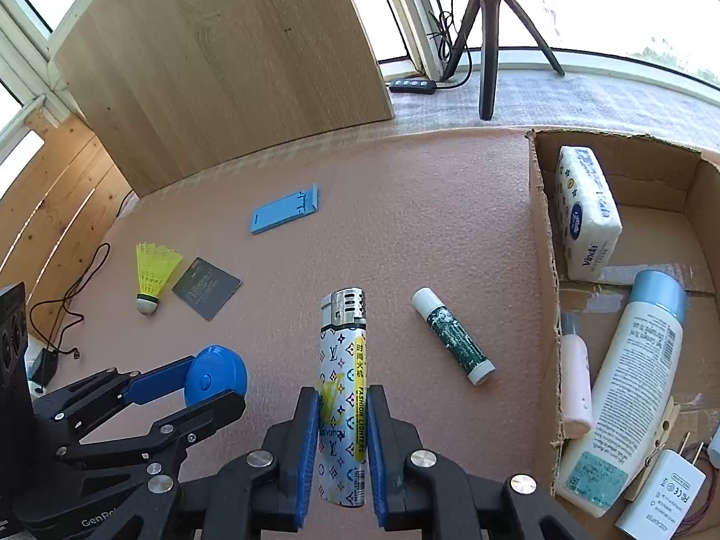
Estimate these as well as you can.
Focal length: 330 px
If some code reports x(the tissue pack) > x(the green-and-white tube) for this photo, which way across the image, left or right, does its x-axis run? Right.
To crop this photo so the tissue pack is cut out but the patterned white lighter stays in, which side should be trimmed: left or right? Right.
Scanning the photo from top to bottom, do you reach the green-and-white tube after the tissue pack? Yes.
